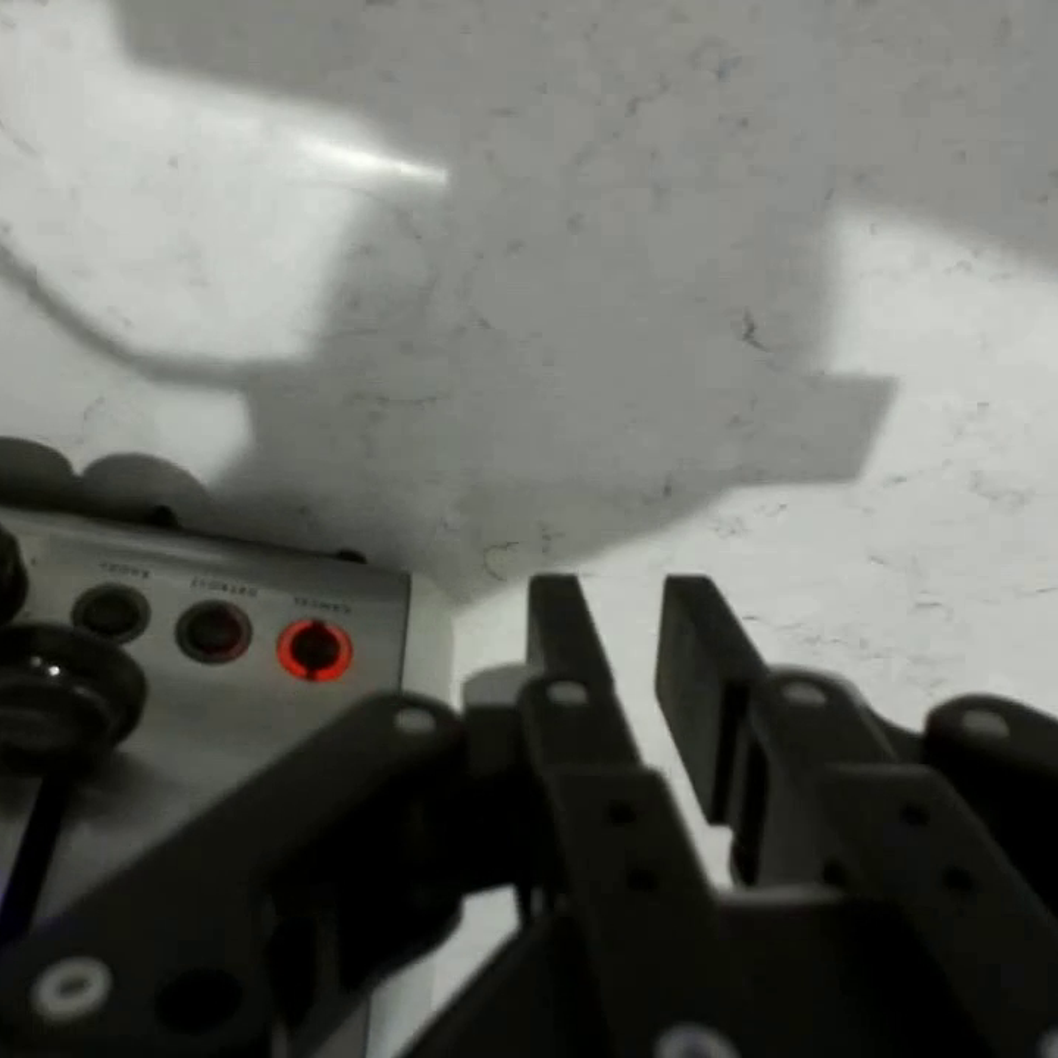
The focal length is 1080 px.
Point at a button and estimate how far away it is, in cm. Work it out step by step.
Location: (213, 626)
Opposite edges: (177, 632), (249, 632)
Size in the image = 249 - 177 = 72 px
Physical size ≈ 1.5 cm
Distance = focal length * physical size / size in the image = 1080 * 1.5 / 72 = 22.5 cm
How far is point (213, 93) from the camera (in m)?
0.193
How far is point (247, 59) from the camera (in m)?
0.187
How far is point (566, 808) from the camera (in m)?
0.098
